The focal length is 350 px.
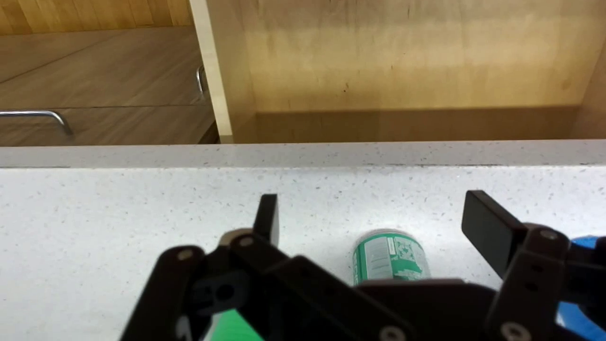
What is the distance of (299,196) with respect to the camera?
0.253 m

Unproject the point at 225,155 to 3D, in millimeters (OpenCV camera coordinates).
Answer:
(-61, -12, 265)

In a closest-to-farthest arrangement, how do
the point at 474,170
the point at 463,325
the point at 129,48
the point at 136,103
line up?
the point at 463,325 < the point at 474,170 < the point at 136,103 < the point at 129,48

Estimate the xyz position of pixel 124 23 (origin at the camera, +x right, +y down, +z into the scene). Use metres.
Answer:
(-0.549, -0.447, 1.054)

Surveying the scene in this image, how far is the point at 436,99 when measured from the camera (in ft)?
1.165

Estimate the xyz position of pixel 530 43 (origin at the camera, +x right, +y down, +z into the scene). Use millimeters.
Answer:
(206, -116, 318)

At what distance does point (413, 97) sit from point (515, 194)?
0.155m

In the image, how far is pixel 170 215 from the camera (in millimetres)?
274

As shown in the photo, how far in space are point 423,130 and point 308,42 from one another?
153 mm

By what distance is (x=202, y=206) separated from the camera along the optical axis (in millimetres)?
266

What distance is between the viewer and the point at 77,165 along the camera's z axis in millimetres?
265

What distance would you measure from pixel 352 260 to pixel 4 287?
0.345m

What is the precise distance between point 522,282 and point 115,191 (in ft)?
0.885

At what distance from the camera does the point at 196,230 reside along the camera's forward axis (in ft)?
0.917

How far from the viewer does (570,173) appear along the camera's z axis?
22.3 centimetres

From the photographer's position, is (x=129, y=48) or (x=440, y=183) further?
(x=129, y=48)

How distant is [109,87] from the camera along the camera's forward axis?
1.722 feet

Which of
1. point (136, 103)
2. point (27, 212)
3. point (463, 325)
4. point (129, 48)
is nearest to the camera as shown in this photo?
point (463, 325)

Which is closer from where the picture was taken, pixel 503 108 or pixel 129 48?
pixel 503 108

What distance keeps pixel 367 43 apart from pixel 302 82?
0.244 feet

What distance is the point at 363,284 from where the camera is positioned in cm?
9.8

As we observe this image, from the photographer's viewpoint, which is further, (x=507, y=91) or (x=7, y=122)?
(x=7, y=122)

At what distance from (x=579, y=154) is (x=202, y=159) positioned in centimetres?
26.1
